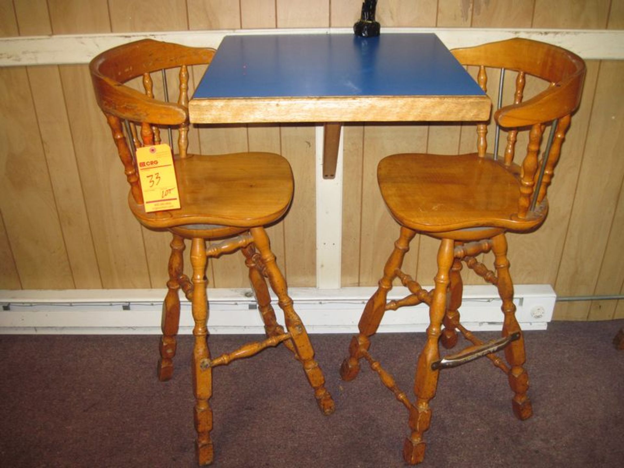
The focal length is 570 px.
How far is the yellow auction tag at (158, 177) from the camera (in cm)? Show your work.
Endpoints: (152, 145), (163, 211)
Real size ~ 15.0 cm
Size in the image = sqrt((163 - 152)**2 + (211 - 145)**2) = 67 px
Depth = focal length * real size / size in the image = 570 * 15.0 / 67 = 127.6 cm
